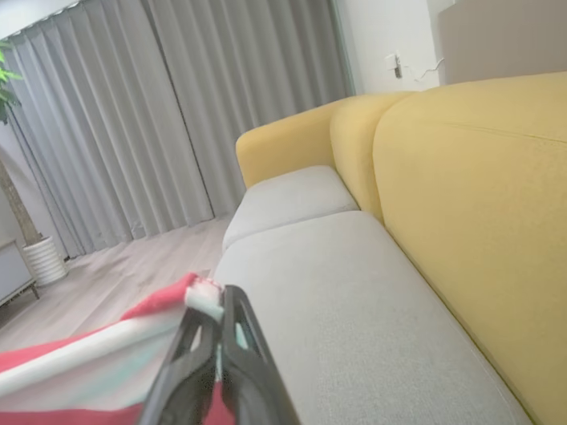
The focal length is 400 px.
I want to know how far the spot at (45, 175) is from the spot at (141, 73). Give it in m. About 1.381 m apart.
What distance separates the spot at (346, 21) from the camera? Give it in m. Approximately 3.023 m.
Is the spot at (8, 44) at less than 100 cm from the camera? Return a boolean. False
